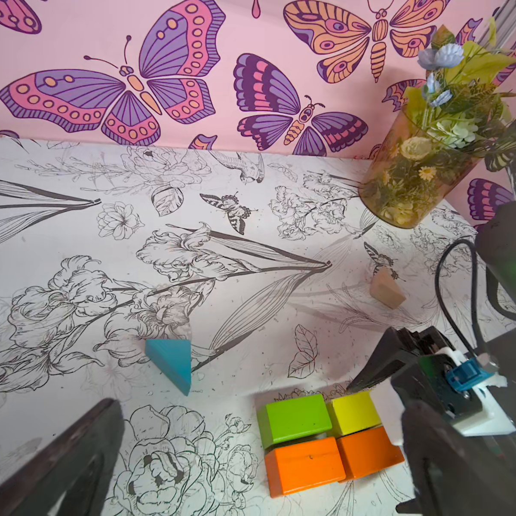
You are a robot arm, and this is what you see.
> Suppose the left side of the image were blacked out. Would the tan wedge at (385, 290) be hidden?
No.
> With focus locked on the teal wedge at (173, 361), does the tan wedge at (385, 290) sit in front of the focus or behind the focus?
Behind the focus.
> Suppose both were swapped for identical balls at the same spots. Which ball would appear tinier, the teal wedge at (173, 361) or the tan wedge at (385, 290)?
The tan wedge.
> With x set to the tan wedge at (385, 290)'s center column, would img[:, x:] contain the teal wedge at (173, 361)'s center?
No.
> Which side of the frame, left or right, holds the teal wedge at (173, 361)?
Left.
